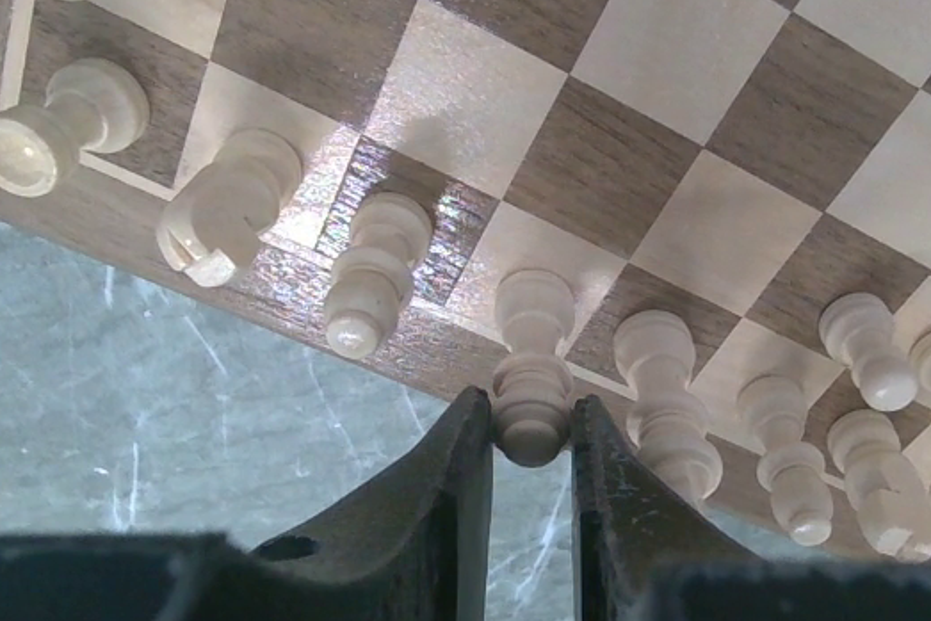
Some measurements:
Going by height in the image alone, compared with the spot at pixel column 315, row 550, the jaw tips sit higher.
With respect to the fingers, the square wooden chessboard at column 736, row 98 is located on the right.
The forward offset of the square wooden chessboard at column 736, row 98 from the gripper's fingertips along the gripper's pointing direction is 4.6 centimetres.
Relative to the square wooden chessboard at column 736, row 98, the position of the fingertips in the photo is lower.
